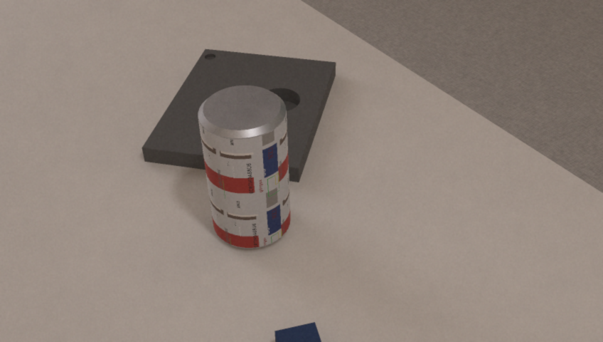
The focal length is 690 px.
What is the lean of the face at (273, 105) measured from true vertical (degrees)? 90
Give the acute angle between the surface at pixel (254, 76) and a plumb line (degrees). 90
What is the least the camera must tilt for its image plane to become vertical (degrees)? 40
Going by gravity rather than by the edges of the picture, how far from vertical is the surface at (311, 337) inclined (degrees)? 90
